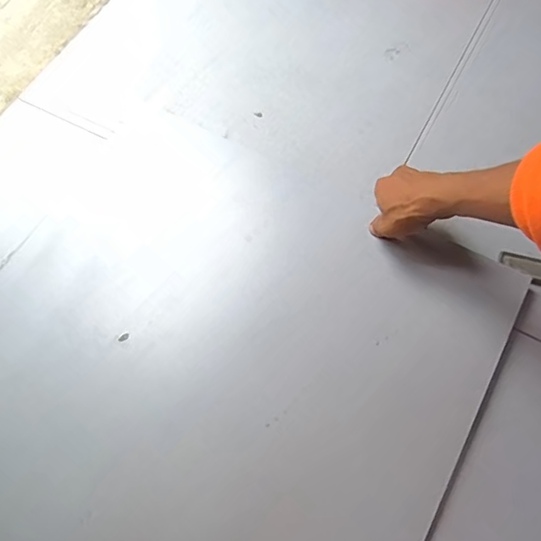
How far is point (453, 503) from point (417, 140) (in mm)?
477

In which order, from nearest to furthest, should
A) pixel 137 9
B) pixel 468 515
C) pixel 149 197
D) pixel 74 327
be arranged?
pixel 468 515, pixel 74 327, pixel 149 197, pixel 137 9

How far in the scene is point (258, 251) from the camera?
0.645 meters

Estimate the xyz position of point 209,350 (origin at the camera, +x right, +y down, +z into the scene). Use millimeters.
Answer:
(-73, 95, 609)

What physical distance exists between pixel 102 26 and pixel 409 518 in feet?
2.952

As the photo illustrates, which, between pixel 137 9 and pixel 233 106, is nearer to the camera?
pixel 233 106

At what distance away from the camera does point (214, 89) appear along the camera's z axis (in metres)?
0.780

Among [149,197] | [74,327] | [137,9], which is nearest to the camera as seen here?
[74,327]

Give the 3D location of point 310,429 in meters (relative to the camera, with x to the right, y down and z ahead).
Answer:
(0.045, 0.177, 0.571)

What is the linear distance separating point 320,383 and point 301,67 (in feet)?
1.658

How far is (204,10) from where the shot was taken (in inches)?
34.04

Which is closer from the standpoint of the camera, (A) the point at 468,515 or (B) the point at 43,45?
(A) the point at 468,515

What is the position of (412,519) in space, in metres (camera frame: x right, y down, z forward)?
(0.150, 0.261, 0.541)

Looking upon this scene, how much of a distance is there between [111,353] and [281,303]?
0.707ft

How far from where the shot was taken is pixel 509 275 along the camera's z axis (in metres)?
0.607

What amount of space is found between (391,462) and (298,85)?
0.559 m

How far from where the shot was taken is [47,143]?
0.773 metres

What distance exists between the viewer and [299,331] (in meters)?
0.602

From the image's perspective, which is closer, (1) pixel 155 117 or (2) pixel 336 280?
(2) pixel 336 280

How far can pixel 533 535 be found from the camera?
21.59 inches

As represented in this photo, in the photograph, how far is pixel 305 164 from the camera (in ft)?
2.331

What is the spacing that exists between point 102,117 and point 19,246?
23.6cm

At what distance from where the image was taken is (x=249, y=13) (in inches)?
33.45
